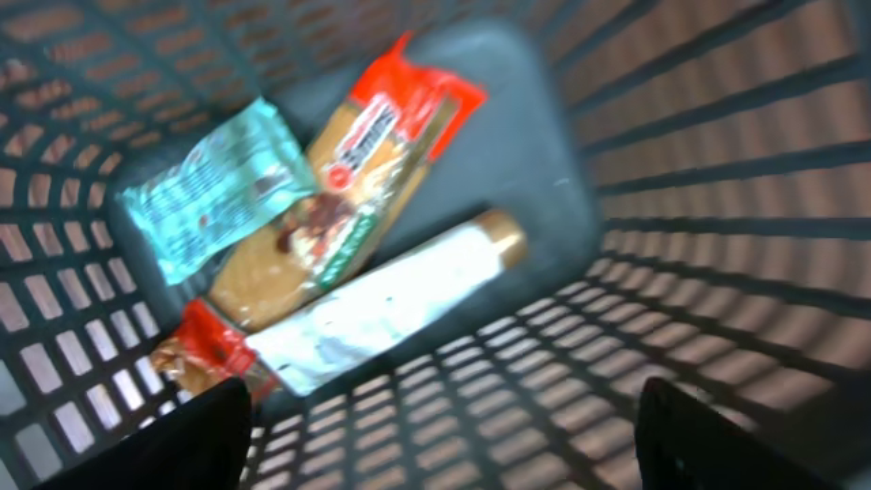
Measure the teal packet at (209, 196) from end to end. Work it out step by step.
Physical span ≈ 12.3 cm
Endpoints: (146, 238), (295, 140)
Apparent span = √((295 - 146)² + (238 - 140)²) = 178 px
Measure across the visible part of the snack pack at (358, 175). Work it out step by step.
Physical span ≈ 24.0 cm
Endpoints: (245, 329), (436, 69)
Apparent span = √((436 - 245)² + (329 - 69)²) = 323 px
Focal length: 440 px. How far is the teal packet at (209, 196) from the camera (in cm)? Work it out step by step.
Depth = focal length · physical span / apparent span = 440 · 12.3 / 178 = 30.4 cm
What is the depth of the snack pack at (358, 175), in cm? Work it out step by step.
Depth = focal length · physical span / apparent span = 440 · 24.0 / 323 = 32.7 cm
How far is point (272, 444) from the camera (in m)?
0.320
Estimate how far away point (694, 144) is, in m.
0.259
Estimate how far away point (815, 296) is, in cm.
20.8
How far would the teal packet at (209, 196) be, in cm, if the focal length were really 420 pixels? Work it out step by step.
Depth = focal length · physical span / apparent span = 420 · 12.3 / 178 = 29.0 cm
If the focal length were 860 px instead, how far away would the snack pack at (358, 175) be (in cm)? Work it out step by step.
Depth = focal length · physical span / apparent span = 860 · 24.0 / 323 = 63.9 cm
